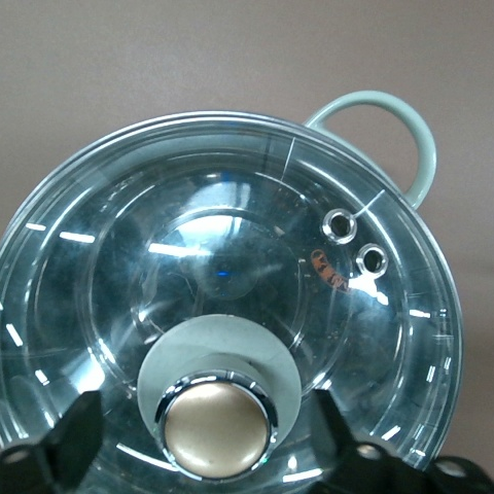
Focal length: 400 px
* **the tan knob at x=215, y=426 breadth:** 38 millimeters
